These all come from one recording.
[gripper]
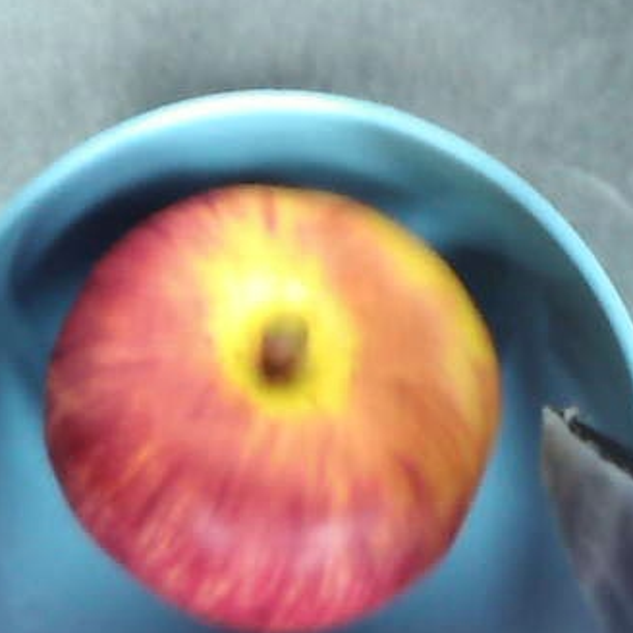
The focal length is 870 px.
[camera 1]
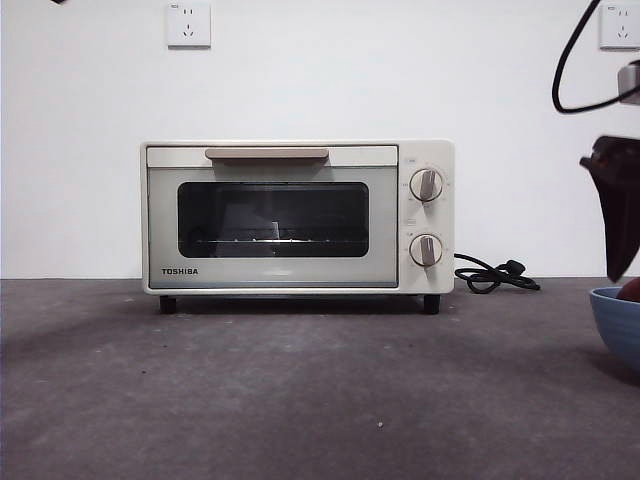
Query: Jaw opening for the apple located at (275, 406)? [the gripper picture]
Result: 2.8in
